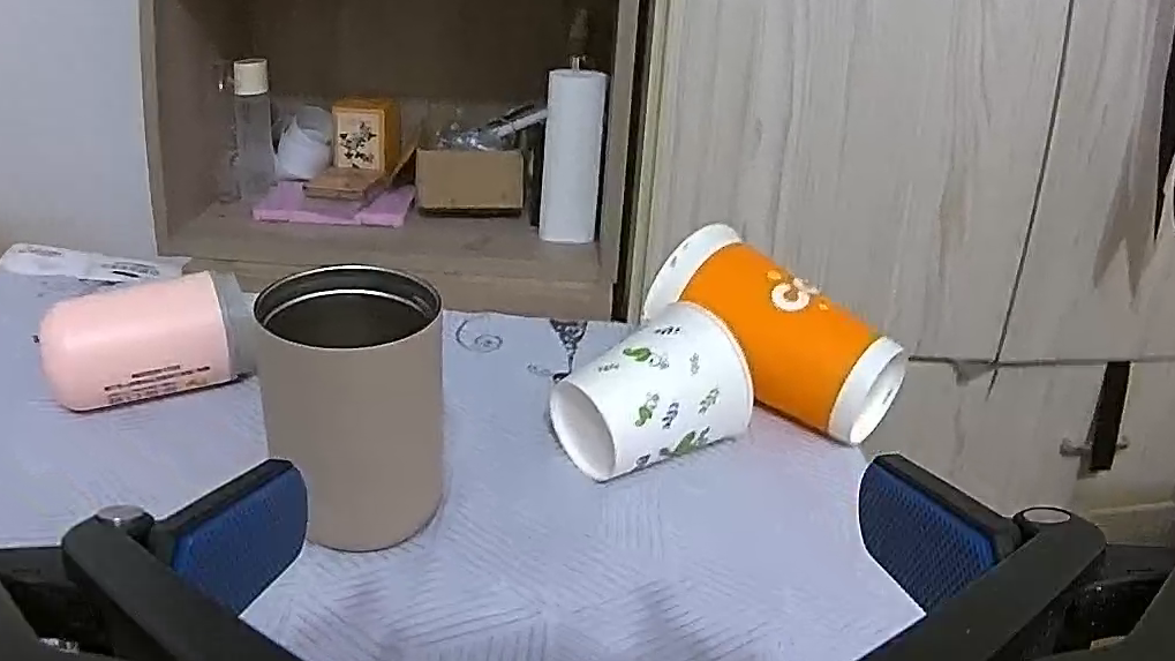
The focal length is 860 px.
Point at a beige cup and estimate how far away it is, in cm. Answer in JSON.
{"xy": [351, 404], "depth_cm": 30.0}
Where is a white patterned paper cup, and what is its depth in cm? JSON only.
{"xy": [653, 388], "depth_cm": 38.1}
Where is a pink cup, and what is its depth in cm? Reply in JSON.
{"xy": [143, 342], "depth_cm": 39.1}
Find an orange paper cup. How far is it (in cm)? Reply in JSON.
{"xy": [782, 351], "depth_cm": 43.0}
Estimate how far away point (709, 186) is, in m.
0.73
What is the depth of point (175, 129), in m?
0.81
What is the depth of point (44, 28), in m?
1.05
